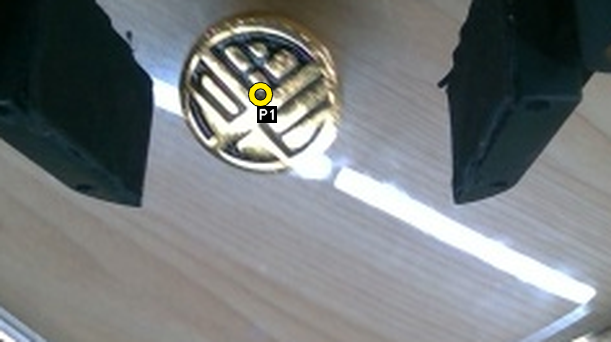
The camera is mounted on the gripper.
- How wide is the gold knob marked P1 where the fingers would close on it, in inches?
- Looks like 1.5 inches.
